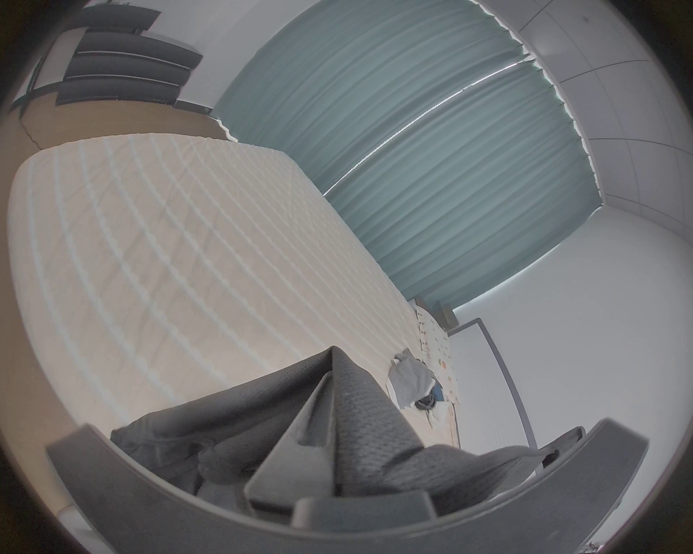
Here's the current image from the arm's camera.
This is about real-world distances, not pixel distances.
### Measure the straight-line distance from the spot at (364, 199) to the spot at (474, 184). Roughly is fine. Use a full sentence.
The 3D distance between the spot at (364, 199) and the spot at (474, 184) comes to 1.0m.

### Measure the straight-line distance from the spot at (482, 177) to the spot at (418, 249). Roughly is fine. Use a full sentence.
The 3D distance between the spot at (482, 177) and the spot at (418, 249) comes to 0.8m.

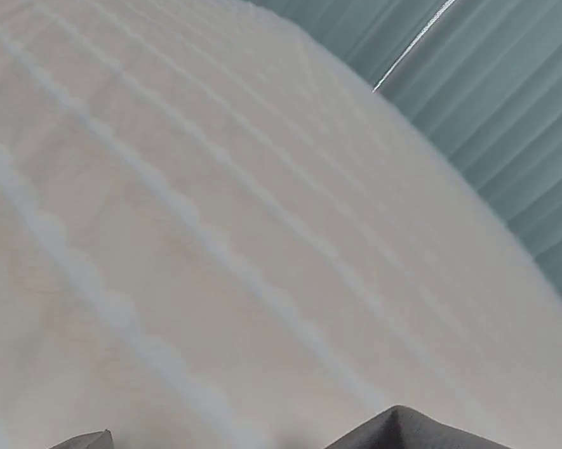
### Measure the straight-line distance from the spot at (484, 123) to the spot at (103, 91). Roughly is fine. Use a full sentence.
The 3D distance between the spot at (484, 123) and the spot at (103, 91) comes to 1.4m.

### Measure the straight-line distance from the spot at (414, 90) to the spot at (526, 38). Roughly is fine. Use a full sentence.
The 3D distance between the spot at (414, 90) and the spot at (526, 38) comes to 0.5m.

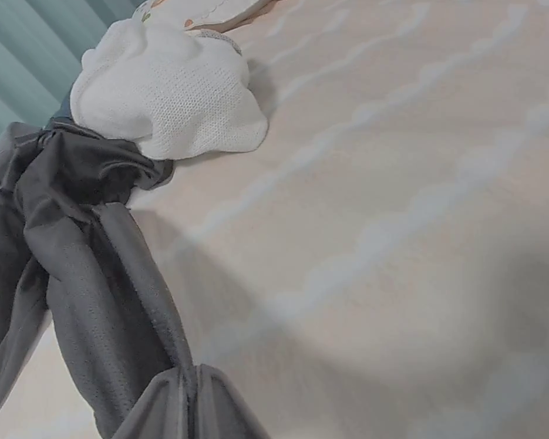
### Measure the straight-line distance from the spot at (253, 296) to the spot at (265, 17). Roughly is fine. Use a full sentence.
The 3D distance between the spot at (253, 296) and the spot at (265, 17) comes to 0.4m.

### Measure the straight-line distance from the spot at (421, 102) to the spot at (164, 47). Roughly is fine. Use a full sentence.
The 3D distance between the spot at (421, 102) and the spot at (164, 47) comes to 0.2m.

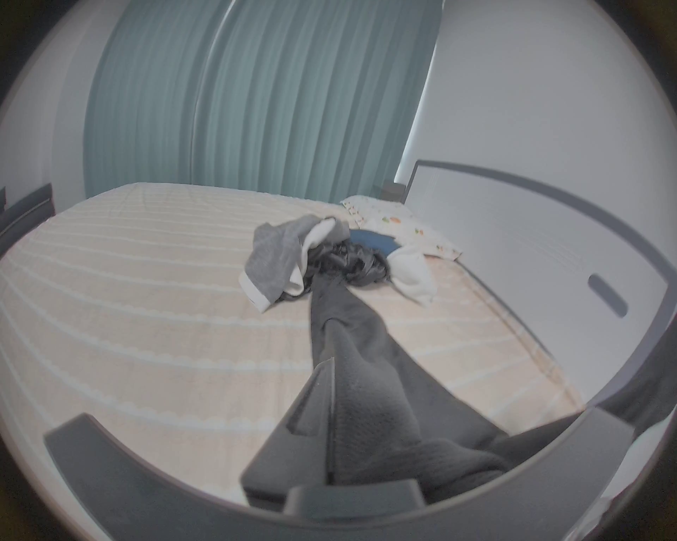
### Measure the straight-line distance from the spot at (335, 111) to the spot at (303, 301). Roughly is fine. Use a full sentence.
The 3D distance between the spot at (335, 111) and the spot at (303, 301) comes to 1.5m.

### Measure the straight-line distance from the spot at (374, 218) to the spot at (213, 248). Roughly is fine. Use a full sentence.
The 3D distance between the spot at (374, 218) and the spot at (213, 248) comes to 0.6m.

